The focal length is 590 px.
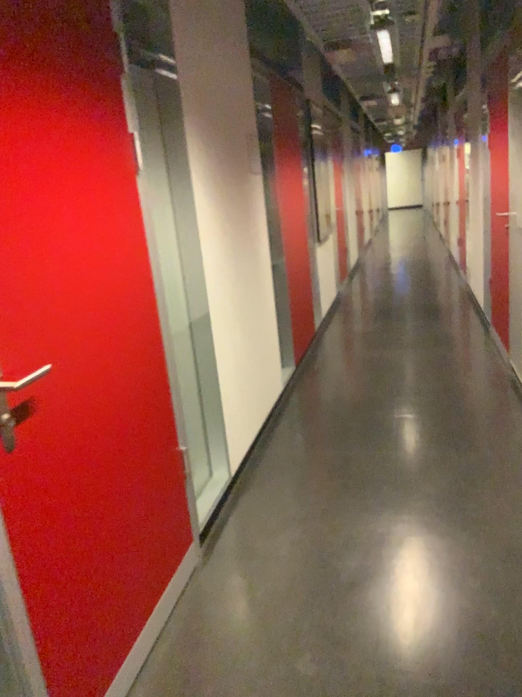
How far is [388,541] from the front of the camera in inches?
91.3

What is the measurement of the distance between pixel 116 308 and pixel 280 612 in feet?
3.82

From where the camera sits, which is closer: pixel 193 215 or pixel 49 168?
pixel 49 168

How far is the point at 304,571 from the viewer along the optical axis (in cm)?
220

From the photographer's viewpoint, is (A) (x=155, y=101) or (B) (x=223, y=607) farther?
(A) (x=155, y=101)

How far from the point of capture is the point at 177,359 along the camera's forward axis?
256 centimetres

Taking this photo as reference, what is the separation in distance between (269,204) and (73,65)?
7.93 feet

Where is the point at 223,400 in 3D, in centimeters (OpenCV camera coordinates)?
(-17, 28, 277)

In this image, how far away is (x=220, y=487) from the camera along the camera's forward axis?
2705 mm

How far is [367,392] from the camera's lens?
392 cm

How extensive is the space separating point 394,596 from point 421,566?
20cm

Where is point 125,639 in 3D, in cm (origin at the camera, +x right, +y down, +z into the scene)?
(-41, 91, 179)

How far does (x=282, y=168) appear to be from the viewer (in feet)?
14.3

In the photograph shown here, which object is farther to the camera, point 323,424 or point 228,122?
point 323,424

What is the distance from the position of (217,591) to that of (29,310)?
1307mm

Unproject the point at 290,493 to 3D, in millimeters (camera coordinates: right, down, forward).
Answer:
(148, 720, 2777)

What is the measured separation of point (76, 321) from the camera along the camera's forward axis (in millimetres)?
1574

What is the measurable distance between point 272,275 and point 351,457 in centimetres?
140

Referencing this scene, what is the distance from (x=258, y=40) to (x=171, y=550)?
312 cm

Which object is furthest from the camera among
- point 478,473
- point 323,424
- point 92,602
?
point 323,424

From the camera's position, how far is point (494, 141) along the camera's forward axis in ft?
14.2

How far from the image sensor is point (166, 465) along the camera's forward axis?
2107 millimetres

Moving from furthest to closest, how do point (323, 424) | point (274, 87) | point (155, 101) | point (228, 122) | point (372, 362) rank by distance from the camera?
point (372, 362), point (274, 87), point (323, 424), point (228, 122), point (155, 101)
